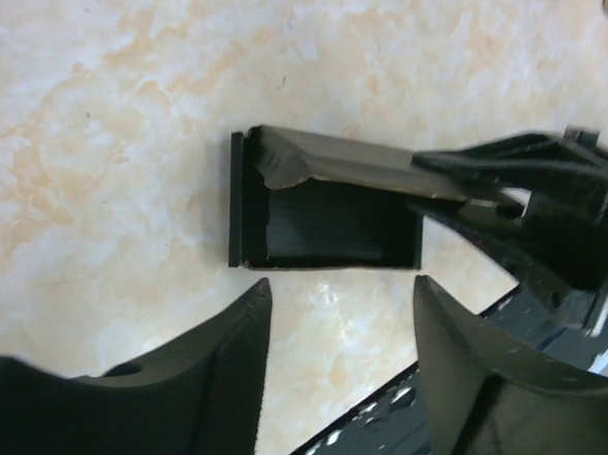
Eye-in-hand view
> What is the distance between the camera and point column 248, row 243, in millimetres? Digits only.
277
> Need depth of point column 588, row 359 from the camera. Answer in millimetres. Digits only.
415
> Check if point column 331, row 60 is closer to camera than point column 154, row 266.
no
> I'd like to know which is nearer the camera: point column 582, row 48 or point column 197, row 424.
point column 197, row 424
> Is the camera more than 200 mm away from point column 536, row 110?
yes
